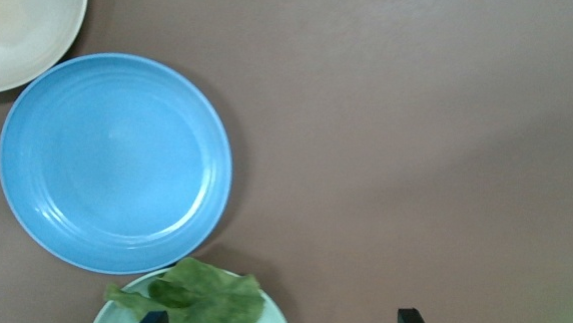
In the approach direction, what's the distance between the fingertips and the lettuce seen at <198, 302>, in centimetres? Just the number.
20.1
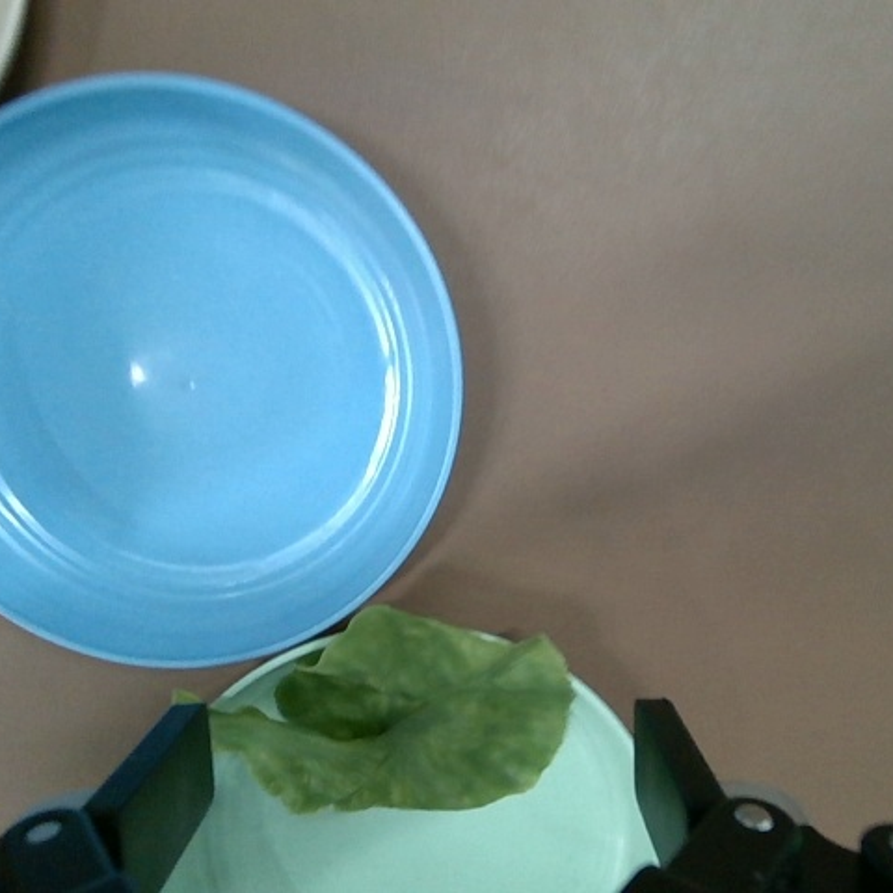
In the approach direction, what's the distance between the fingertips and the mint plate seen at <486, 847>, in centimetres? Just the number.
11.8
